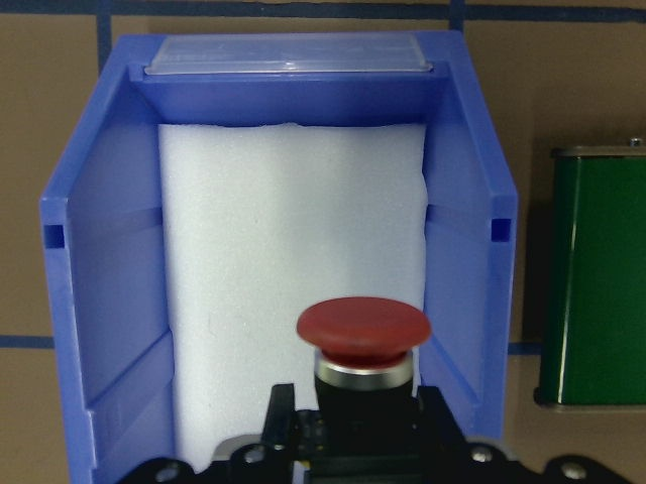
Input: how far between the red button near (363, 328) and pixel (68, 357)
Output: 15.4 centimetres
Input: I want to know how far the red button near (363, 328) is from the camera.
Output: 12.6 centimetres
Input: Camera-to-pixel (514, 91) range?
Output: 32.5 centimetres
